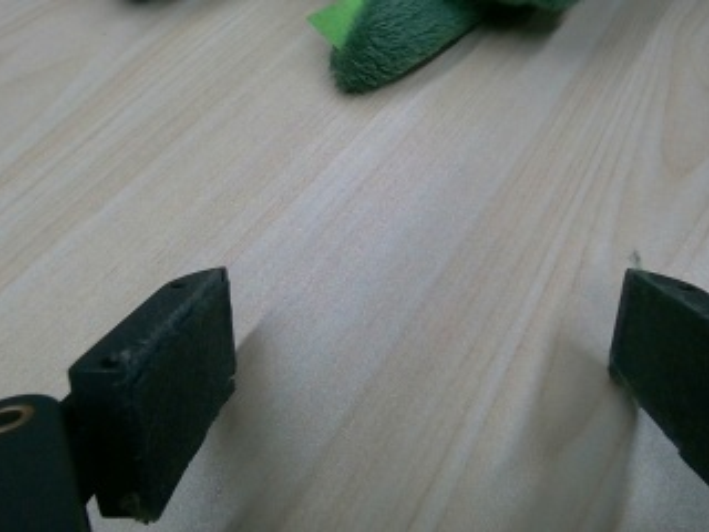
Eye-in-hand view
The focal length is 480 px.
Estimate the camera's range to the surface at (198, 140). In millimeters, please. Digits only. 136
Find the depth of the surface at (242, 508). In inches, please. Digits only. 3.6
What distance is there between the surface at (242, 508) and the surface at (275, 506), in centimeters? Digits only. 0.6
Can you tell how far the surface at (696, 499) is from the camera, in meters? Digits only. 0.088
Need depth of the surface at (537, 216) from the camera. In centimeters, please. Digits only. 11.9
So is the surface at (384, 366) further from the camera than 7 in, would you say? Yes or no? no
